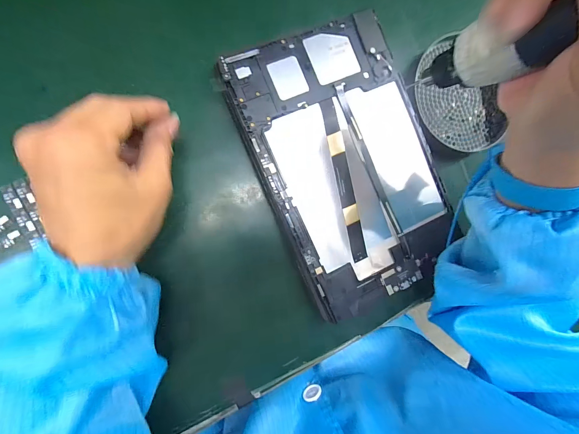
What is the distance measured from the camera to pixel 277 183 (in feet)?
0.795

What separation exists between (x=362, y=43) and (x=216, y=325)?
0.919ft

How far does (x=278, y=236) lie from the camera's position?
0.269 meters

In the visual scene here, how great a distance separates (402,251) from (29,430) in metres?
0.280

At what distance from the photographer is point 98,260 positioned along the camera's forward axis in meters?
0.160

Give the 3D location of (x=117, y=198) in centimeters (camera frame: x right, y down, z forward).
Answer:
(-9.4, -1.0, 15.9)

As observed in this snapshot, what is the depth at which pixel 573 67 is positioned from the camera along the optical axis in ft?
0.364

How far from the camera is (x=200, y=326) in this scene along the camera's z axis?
25.3cm

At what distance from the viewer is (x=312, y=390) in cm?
28.7

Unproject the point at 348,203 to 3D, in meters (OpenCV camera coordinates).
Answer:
(0.051, -0.011, 0.254)

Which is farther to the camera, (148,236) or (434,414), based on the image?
(434,414)

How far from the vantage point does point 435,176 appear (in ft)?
0.879

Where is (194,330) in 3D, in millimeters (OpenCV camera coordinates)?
(-83, 100, 251)

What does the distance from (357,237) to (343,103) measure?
0.117m

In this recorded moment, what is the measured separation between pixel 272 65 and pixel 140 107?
0.384ft

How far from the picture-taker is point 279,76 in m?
0.245

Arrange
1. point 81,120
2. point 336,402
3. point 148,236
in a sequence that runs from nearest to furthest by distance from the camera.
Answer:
point 81,120
point 148,236
point 336,402

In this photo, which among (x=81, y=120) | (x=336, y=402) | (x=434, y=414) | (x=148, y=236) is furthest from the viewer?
(x=336, y=402)

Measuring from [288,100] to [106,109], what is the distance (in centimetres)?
13.6

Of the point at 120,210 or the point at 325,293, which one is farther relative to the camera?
the point at 325,293

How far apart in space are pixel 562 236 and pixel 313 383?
250 millimetres

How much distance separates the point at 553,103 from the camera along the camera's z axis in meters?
0.124

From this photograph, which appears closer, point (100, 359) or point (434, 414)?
point (100, 359)
